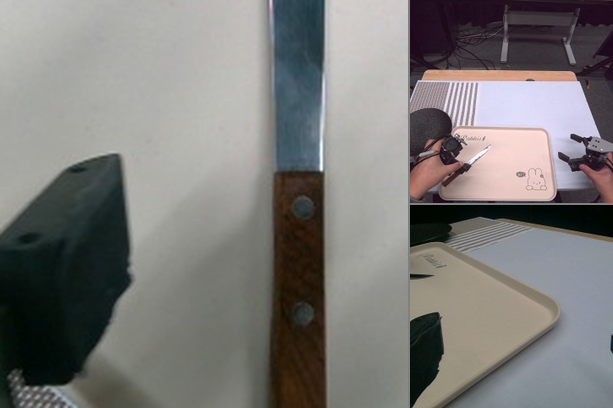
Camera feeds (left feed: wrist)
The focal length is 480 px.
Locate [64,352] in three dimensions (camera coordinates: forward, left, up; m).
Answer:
(0.074, 0.021, -0.022)

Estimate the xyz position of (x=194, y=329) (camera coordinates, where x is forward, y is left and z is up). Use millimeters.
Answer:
(131, 2, -35)

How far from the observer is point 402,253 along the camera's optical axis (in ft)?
0.435

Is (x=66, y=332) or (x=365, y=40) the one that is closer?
(x=66, y=332)

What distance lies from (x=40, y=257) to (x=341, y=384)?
0.324 feet

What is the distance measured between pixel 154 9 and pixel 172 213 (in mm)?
55

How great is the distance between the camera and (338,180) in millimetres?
132

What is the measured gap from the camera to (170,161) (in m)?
0.130

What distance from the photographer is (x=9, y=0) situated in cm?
12.8

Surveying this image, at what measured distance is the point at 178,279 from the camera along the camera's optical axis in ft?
0.429

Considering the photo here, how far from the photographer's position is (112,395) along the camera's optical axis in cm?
13.1

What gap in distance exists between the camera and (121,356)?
130 mm

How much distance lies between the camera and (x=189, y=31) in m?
0.130

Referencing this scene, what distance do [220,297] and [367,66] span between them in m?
0.077

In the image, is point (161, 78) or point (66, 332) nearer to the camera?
point (66, 332)

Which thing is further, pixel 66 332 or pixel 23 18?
pixel 23 18

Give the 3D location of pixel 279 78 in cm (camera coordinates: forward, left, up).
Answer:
(13.1, -2.1, 3.5)

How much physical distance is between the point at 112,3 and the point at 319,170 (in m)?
0.071

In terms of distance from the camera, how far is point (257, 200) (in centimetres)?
13.1

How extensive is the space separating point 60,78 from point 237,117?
1.88 inches

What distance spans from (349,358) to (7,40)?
0.126m
